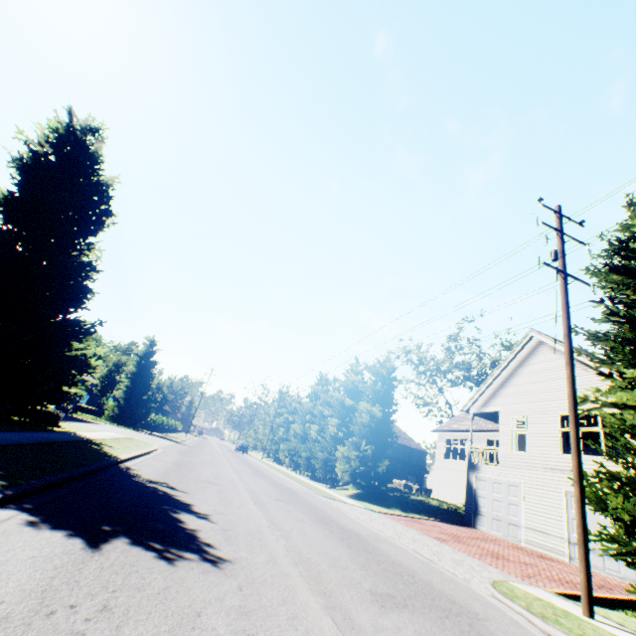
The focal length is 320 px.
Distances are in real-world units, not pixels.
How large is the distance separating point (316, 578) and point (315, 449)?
78.8ft

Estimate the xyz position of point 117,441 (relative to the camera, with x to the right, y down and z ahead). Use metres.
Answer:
(-9.69, 5.98, 15.38)

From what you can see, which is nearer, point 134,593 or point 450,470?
point 134,593

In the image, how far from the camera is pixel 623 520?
7586 mm

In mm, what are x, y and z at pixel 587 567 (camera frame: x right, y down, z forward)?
(6062, 5615, 7145)

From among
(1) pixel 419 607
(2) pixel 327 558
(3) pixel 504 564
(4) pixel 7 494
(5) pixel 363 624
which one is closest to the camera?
(5) pixel 363 624

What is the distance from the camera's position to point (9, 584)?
2.75 metres

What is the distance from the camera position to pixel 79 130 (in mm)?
16344

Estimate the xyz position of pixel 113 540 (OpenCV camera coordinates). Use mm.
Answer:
(-2737, 2977, 4262)

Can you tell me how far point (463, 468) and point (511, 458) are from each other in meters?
10.7

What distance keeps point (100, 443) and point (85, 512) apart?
9.59m

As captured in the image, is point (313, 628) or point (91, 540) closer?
point (313, 628)

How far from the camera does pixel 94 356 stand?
15.6 metres

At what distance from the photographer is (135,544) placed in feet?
14.2

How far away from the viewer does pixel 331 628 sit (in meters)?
3.52

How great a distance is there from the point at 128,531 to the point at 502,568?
11700mm

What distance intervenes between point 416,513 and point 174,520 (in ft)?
60.0

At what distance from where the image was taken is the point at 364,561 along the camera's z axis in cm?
658

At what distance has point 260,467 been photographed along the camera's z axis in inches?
1121

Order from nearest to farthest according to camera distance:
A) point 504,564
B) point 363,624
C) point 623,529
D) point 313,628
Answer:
point 313,628, point 363,624, point 623,529, point 504,564

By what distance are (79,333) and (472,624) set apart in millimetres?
16314

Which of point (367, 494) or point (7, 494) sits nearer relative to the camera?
point (7, 494)

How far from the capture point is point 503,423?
1900cm
